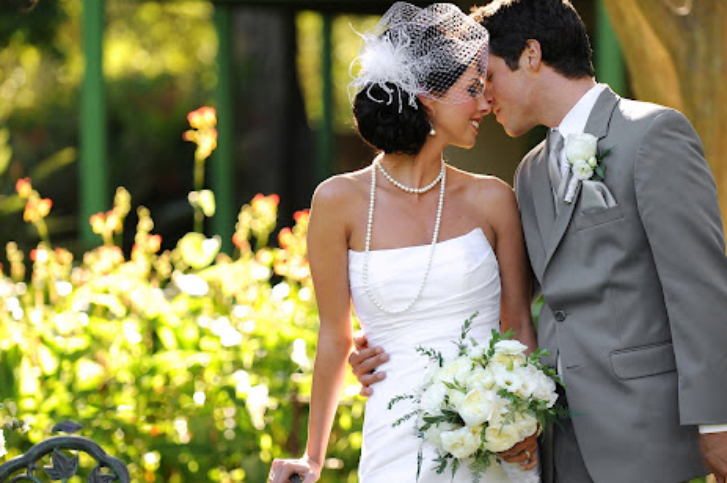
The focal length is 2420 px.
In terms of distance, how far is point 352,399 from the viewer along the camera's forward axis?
10.3 meters

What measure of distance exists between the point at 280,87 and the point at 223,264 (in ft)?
60.9

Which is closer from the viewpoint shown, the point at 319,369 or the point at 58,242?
the point at 319,369

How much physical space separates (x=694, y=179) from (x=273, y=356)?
16.1 feet

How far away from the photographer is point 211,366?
401 inches

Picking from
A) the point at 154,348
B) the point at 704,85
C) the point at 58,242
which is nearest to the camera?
the point at 704,85

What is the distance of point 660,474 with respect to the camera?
5.95 metres

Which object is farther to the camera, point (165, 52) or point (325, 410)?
point (165, 52)

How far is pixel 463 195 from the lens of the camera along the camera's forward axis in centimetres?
660

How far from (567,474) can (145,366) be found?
166 inches

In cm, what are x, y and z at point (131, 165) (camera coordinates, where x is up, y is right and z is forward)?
(110, -335, 3489)

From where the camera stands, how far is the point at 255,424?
392 inches

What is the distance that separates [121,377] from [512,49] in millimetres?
4217

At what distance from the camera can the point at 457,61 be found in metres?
6.38

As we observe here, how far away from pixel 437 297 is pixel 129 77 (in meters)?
35.8

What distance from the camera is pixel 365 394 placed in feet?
21.6

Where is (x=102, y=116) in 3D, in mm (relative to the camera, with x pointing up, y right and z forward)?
(982, -2050, 19012)

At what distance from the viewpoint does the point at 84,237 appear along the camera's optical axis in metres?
19.1

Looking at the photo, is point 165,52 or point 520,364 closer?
point 520,364

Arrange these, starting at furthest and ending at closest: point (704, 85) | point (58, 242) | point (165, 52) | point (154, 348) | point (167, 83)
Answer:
point (165, 52)
point (167, 83)
point (58, 242)
point (154, 348)
point (704, 85)

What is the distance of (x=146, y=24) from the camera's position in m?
56.7

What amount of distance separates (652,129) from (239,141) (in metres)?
29.3

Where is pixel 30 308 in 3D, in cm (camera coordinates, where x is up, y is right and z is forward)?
(-32, -161, 1172)
